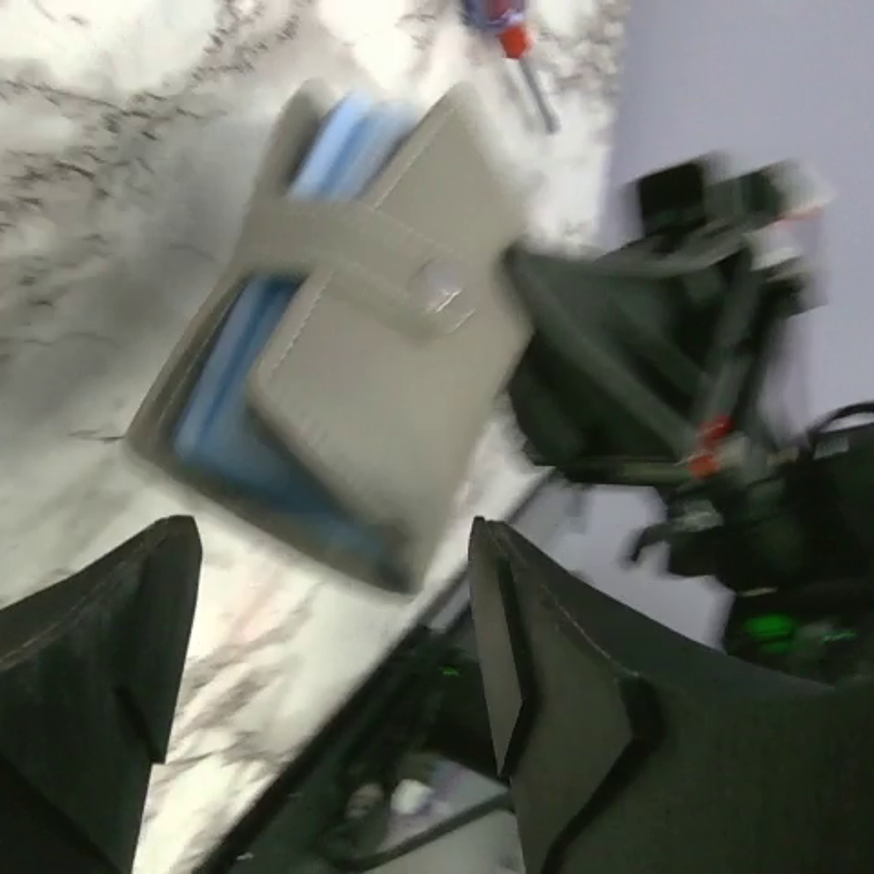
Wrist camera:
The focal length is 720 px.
Operator: Give the along-axis distance from the fingertip plane to the blue-handled screwdriver located at [507, 28].
(a) 12.5 cm (b) 25.8 cm
Robot: b
Operator: What's the camera depth reading for the half-open card holder located at [355, 372]?
(a) 13.8 cm (b) 21.2 cm
Robot: a
Operator: Can you confirm the jaws are lined up with the blue-handled screwdriver located at [507, 28] to within 5 cm?
(a) Yes (b) No
Robot: b
